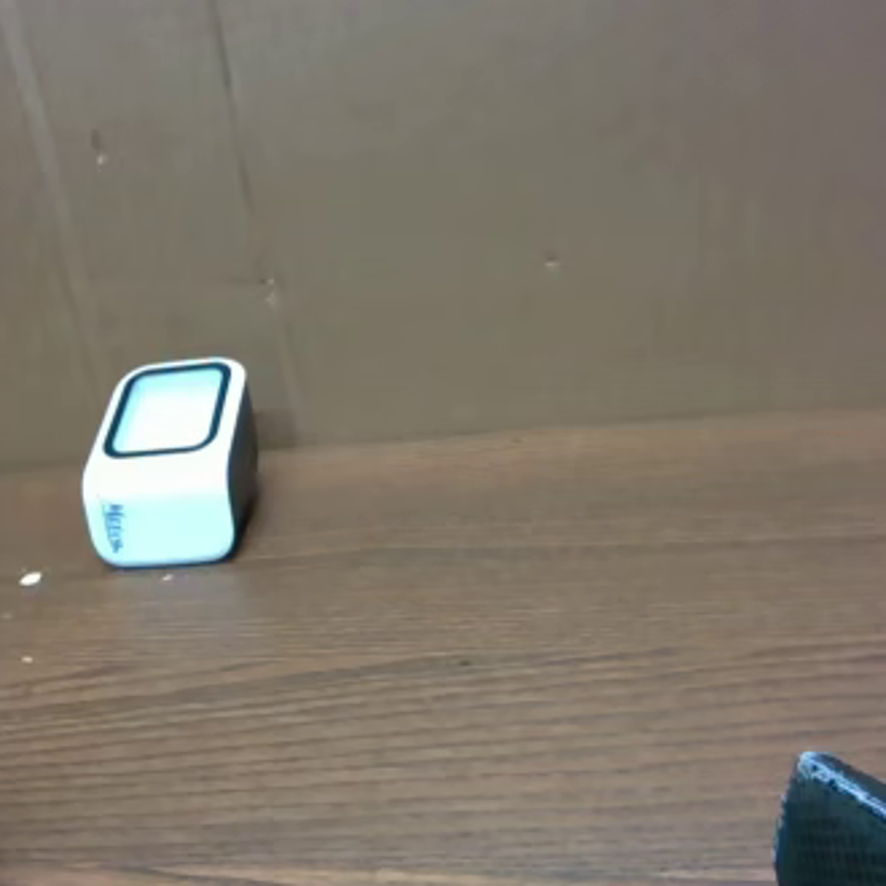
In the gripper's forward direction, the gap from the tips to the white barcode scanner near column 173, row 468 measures 38.6 centimetres.
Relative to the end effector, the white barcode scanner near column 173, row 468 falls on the left.
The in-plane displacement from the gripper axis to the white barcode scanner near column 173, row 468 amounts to 10.5 centimetres to the left and 13.1 centimetres down.
